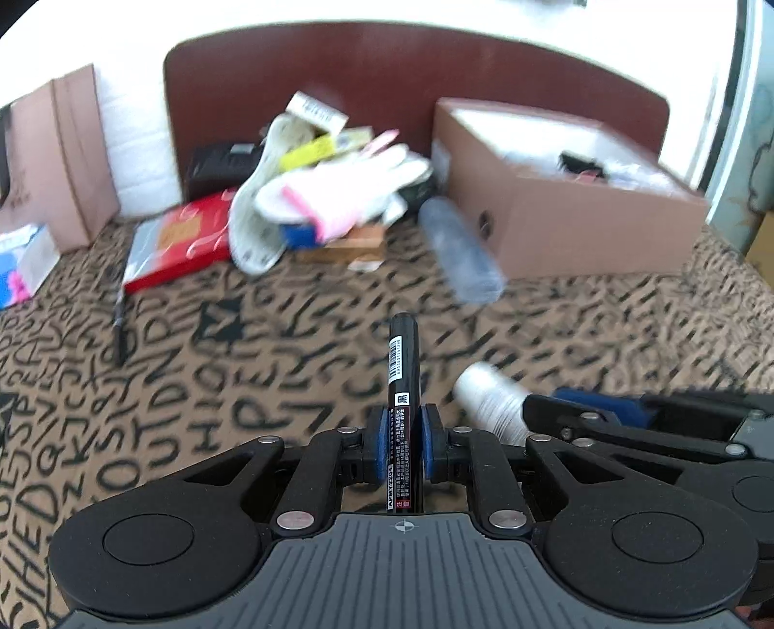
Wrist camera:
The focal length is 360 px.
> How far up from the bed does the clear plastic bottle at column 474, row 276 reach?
I'd say 2.7 cm.
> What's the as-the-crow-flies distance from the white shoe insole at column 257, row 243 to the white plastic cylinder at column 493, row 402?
Around 26.3 cm.
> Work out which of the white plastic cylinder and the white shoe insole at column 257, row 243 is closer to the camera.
Should be the white plastic cylinder.
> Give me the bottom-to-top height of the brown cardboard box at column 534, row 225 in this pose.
It's 11.4 cm tall.
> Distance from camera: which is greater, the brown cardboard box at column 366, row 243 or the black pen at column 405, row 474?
I'd go with the brown cardboard box.
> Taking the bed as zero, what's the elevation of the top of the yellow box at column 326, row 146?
It reaches 10.5 cm.
